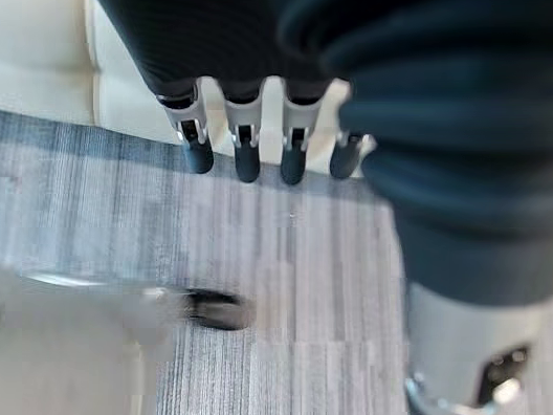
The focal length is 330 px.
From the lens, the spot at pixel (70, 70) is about 40.3 cm away.
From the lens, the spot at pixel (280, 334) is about 65.3 cm away.
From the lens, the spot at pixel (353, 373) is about 69.4 cm away.
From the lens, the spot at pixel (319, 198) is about 73.8 cm away.
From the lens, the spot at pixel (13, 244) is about 55.0 cm away.
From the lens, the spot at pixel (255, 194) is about 68.8 cm away.
